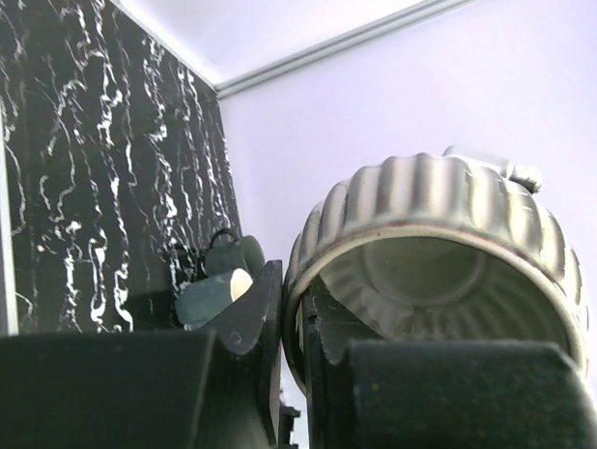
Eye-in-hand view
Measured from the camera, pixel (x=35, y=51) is 47 cm away.
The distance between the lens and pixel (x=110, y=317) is 47 cm.
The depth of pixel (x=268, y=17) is 81 cm.
